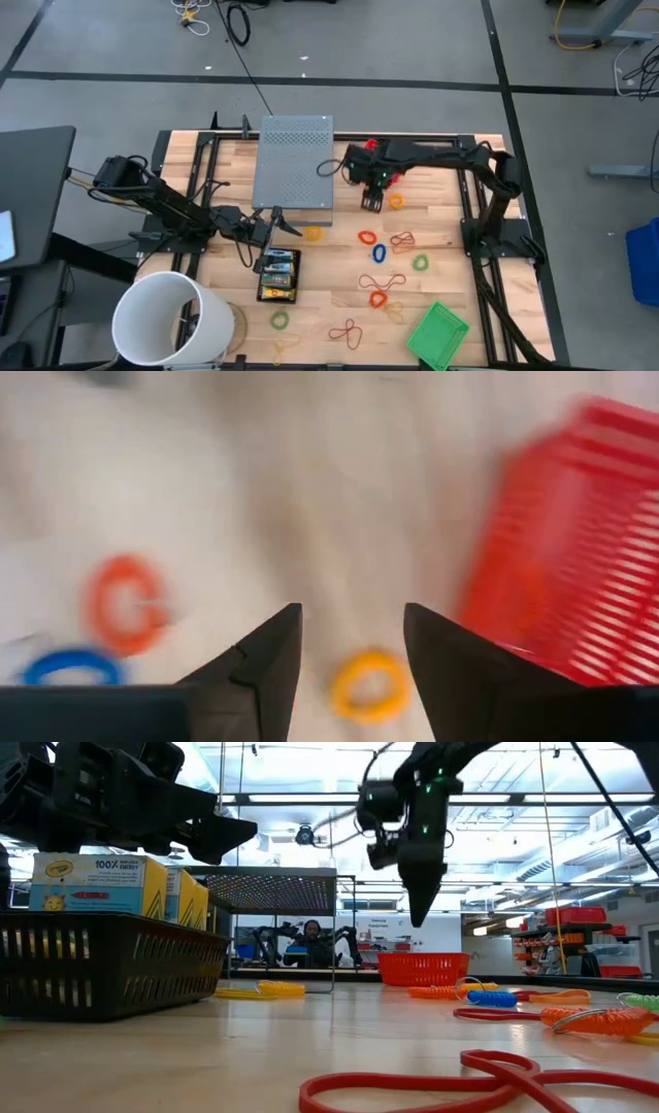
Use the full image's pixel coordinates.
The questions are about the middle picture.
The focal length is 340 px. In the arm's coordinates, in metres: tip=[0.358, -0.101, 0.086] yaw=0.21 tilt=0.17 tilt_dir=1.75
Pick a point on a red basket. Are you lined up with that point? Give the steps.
Red basket: at (572, 572)
Going straight down, the gripper lands at: (343, 559)
Gap right in the picture ≈ 0.146 m
Gap up in the picture ≈ -0.011 m
Picture right, in the arm's axes = (cos(yaw), sin(yaw)) = (cos(0.21), sin(0.21)) = (0.978, 0.208)
Picture up, in the arm's axes = (-sin(yaw), cos(yaw)) = (-0.208, 0.978)
Move = gap right · picture right + gap up · picture up = 0.146 · (0.978, 0.208) + (-0.011) · (-0.208, 0.978) = (0.145, 0.020) m
Target = tip + move = (0.358, -0.101) + (0.145, 0.020) = (0.503, -0.081) m
Distance to move = √(0.145² + 0.020²) = 0.146 m
Lined up (within 0.02 m)? 0.146 ≥ 0.02, so no
